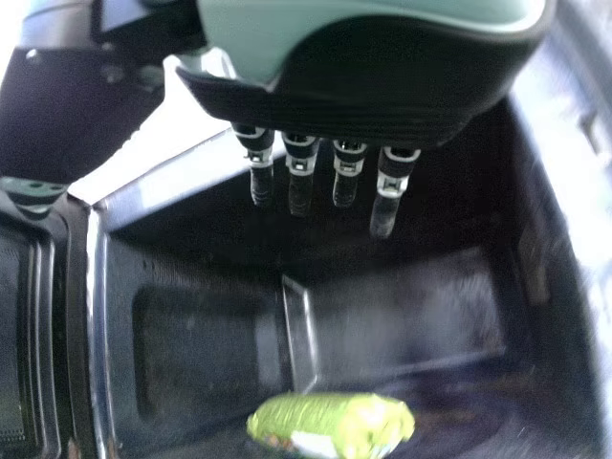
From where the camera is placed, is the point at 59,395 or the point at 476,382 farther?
the point at 476,382

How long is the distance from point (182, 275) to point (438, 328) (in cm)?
29.8

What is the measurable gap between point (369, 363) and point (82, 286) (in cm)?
34.2

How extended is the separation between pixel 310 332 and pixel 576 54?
1.440ft

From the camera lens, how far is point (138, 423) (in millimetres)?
221

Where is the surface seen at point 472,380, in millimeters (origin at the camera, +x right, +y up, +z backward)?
(174, -197, -344)

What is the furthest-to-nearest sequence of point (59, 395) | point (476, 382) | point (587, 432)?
point (476, 382) → point (59, 395) → point (587, 432)

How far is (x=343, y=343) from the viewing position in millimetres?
443

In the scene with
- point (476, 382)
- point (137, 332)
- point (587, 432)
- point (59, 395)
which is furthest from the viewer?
point (476, 382)

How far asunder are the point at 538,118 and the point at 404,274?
12.66 inches

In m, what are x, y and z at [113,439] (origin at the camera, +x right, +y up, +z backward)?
(-0.158, -0.178, -0.199)

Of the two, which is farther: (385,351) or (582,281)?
(385,351)

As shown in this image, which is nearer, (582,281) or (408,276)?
(582,281)

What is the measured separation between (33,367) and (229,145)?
21.8cm

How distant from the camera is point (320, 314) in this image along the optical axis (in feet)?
1.53

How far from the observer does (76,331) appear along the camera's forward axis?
216 mm

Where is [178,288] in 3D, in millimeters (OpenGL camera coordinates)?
(-133, -76, -308)

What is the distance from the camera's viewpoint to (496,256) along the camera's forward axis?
0.38 meters

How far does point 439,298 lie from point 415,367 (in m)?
0.09

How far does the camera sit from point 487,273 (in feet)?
1.25

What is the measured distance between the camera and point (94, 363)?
218 mm

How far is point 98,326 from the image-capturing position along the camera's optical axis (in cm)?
22.7

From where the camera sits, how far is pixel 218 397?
0.31m
